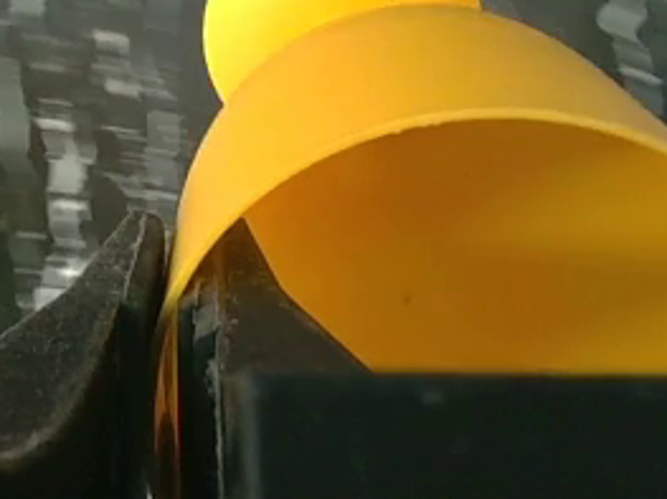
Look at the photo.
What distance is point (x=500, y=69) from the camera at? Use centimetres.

Roughly 12 centimetres.

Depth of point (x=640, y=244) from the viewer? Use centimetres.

Estimated at 16 centimetres.

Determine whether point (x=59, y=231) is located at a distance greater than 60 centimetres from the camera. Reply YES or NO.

NO.

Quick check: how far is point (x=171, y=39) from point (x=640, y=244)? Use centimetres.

About 28 centimetres, straight-line.

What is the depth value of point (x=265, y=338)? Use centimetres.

The depth is 10 centimetres.

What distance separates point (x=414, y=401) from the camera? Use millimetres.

35 millimetres or so.

